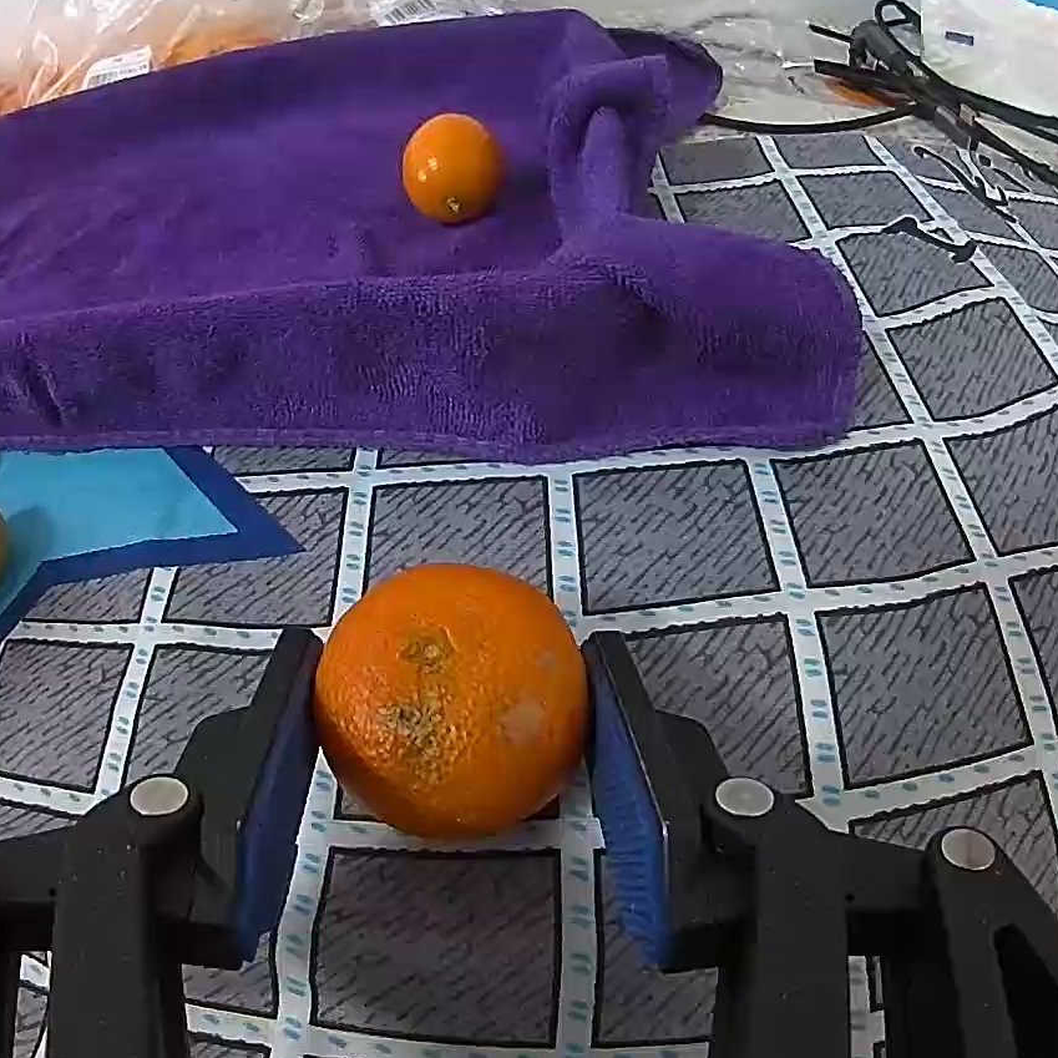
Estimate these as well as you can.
The blue star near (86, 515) sits, compared with the large round orange near (446, 689), to the left in the photo.
Along the image's vertical axis, the blue star is displaced from the large round orange near (446, 689) in this direction: up.
The purple fleece towel near (197, 251) sits, compared with the large round orange near (446, 689), to the left in the photo.
Vertical direction of the purple fleece towel near (197, 251) from the large round orange near (446, 689) in the frame: up
the large round orange near (446, 689) is the destination; in depth from the camera, the blue star goes closer
the purple fleece towel near (197, 251) is the destination; in depth from the camera, the large round orange near (446, 689) goes farther
